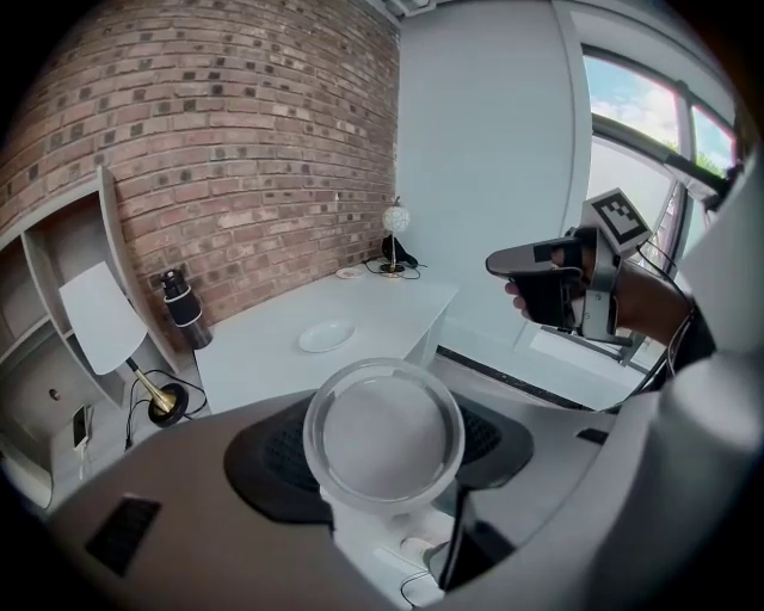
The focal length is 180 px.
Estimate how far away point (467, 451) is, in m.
0.070
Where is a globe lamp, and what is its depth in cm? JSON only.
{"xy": [396, 218], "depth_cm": 75.9}
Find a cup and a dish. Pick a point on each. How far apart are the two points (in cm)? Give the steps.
Cup: pixel (382, 432), depth: about 8.7 cm
Dish: pixel (326, 338), depth: about 52.4 cm
Offset in the image plane: about 17.1 cm
Depth offset = 52.4 - 8.7 = 43.7 cm
Straight-line distance = sqrt(offset in the image plane^2 + depth offset^2) = sqrt(17.1^2 + 43.7^2) = 46.9 cm
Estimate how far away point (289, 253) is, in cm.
71.1
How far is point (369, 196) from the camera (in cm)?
97.1
